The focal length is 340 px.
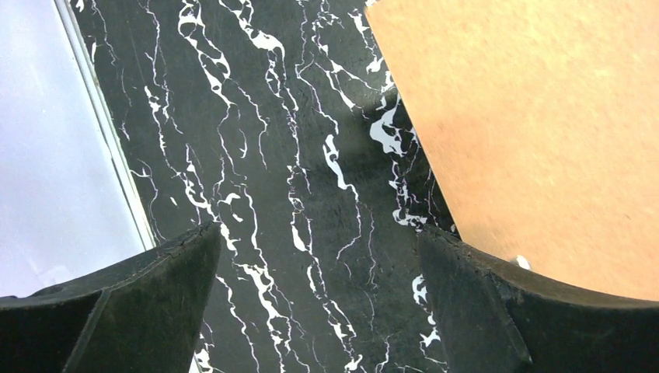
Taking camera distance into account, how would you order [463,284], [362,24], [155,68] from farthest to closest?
1. [155,68]
2. [362,24]
3. [463,284]

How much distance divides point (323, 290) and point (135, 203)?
215 mm

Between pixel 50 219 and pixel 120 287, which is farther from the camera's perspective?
pixel 50 219

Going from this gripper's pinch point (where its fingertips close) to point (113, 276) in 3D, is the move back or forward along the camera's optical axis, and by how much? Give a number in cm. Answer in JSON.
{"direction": "back", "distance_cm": 6.4}

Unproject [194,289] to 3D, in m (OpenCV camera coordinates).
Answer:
(-0.046, 0.036, 0.121)

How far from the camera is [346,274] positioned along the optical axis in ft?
1.071

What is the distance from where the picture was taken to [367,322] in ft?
1.083

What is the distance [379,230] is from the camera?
0.316 meters

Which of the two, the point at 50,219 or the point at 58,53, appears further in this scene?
the point at 58,53

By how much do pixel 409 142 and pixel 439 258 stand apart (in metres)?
0.195

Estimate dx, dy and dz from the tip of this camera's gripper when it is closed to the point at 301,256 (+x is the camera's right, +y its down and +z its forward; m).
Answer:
(-0.019, 0.048, 0.181)

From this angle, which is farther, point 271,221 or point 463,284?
point 271,221

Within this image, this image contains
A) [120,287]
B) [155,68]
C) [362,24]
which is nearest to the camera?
[120,287]

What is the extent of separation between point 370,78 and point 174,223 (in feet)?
0.789

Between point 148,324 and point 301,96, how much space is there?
0.254m

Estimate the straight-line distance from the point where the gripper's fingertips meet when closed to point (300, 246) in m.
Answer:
0.184

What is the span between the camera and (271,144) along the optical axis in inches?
12.57

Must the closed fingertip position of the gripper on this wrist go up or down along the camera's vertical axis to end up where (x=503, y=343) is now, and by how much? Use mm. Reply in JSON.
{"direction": "down", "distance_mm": 19}

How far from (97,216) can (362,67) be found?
0.307 m

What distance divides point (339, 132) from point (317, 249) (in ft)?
0.374

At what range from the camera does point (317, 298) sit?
333 mm

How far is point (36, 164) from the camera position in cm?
30.0

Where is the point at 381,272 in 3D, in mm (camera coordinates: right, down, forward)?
(56, 79, 321)

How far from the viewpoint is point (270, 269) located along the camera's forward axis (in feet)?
1.103

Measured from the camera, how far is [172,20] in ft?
1.039

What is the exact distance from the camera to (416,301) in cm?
32.1

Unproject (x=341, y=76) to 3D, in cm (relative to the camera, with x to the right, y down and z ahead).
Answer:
(1.6, -10.2, 30.3)
